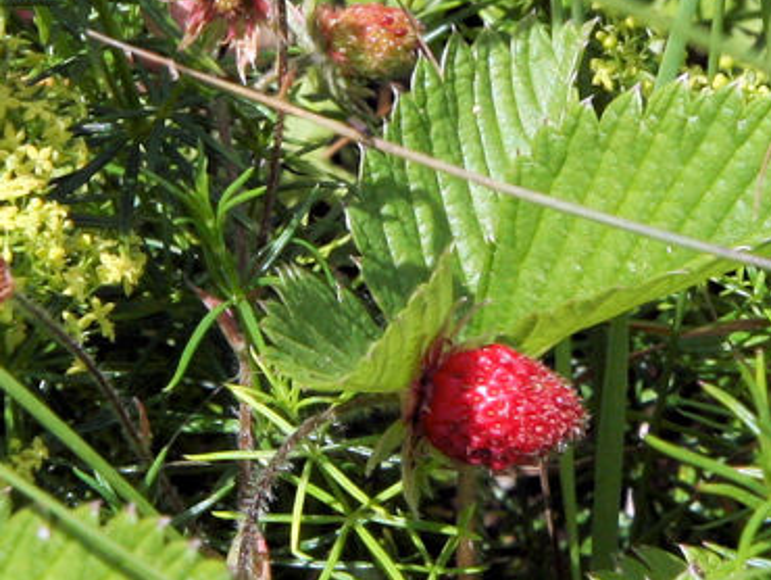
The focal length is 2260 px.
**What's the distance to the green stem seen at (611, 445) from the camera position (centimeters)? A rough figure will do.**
21

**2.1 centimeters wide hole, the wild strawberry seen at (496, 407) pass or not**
Yes.

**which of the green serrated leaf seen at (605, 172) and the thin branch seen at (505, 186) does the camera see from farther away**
green serrated leaf

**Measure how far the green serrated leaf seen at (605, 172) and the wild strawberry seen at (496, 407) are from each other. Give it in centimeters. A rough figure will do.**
3

